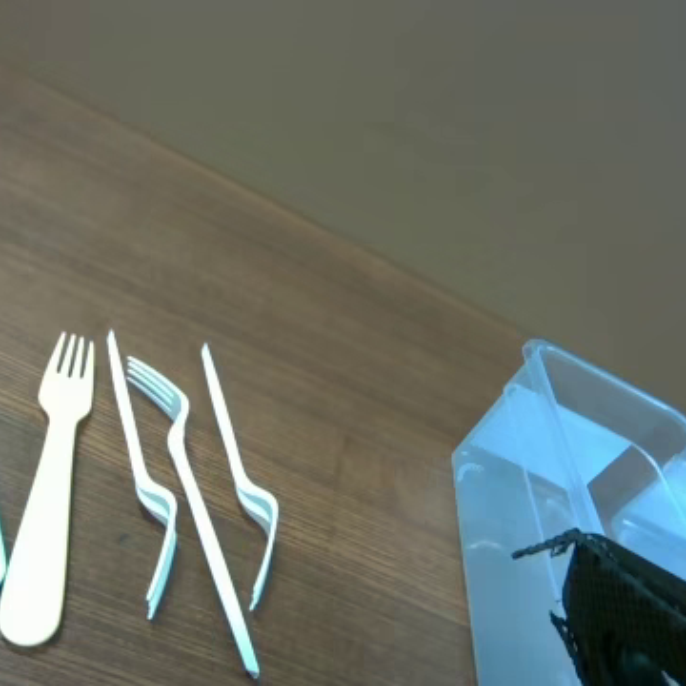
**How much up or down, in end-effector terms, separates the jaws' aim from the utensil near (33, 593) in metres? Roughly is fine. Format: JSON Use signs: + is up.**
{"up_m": -0.12}

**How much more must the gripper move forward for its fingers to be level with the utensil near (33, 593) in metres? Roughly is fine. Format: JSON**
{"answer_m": 0.10}

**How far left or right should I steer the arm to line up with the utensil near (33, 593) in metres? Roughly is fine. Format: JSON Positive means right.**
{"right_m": -0.09}

